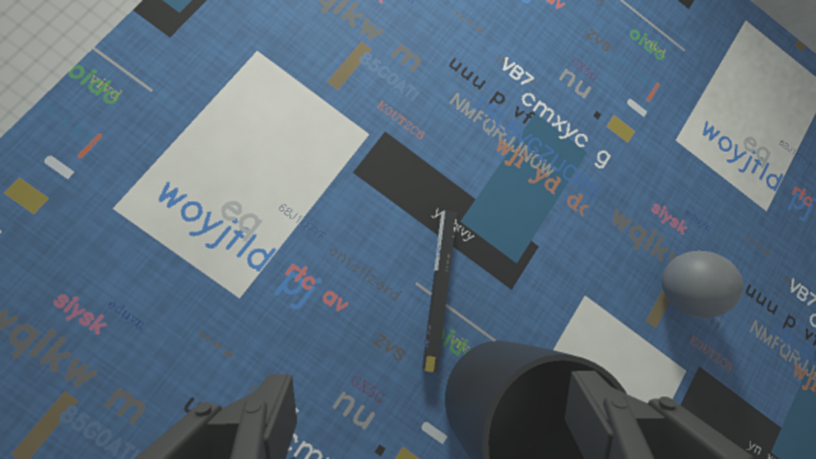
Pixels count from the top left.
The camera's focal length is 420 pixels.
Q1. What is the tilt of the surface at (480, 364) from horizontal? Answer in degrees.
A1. 88°.

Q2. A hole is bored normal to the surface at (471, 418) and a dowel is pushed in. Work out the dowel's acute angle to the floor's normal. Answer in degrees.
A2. 88°.

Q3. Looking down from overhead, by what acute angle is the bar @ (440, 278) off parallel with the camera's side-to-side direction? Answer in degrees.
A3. 82°.

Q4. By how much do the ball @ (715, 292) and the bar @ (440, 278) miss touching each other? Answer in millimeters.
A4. 166mm.

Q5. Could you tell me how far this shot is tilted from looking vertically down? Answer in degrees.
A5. 12°.

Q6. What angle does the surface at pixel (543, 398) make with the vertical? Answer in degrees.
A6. 90°.

